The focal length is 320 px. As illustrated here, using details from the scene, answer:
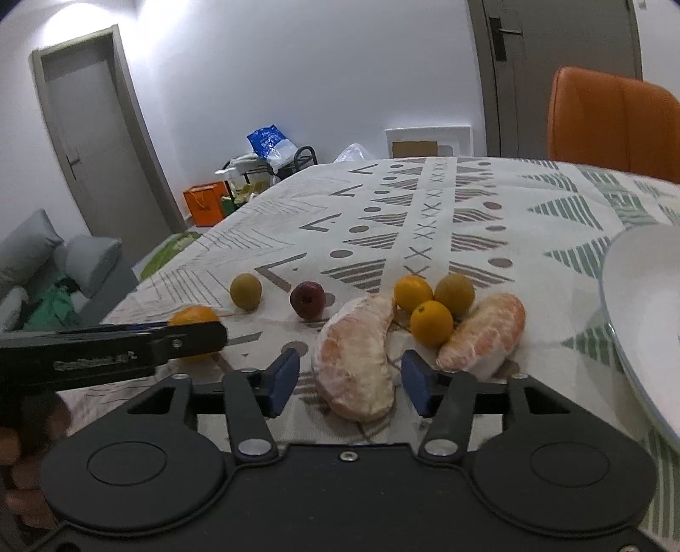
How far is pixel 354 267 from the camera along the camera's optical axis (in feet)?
0.790

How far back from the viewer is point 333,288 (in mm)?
235

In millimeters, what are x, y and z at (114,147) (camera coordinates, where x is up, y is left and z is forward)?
(1063, 1874, 1843)

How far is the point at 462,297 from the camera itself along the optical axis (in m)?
0.180

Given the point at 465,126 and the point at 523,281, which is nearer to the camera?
the point at 523,281

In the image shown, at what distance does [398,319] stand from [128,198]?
8.877ft

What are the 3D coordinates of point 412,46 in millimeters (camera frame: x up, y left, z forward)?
(1150, -313, 1228)

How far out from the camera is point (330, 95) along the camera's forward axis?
1.556 meters

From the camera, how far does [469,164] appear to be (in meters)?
0.395

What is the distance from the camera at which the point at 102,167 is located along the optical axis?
1790mm

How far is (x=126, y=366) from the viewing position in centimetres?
10.5

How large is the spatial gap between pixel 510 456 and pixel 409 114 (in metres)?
1.704

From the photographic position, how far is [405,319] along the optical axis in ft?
0.635

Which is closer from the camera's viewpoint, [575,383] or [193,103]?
[575,383]

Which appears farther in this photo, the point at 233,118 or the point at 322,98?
the point at 233,118

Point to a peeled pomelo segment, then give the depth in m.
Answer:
(357,357), 0.151 m

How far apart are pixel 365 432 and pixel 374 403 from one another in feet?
0.058

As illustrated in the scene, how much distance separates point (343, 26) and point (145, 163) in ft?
6.163
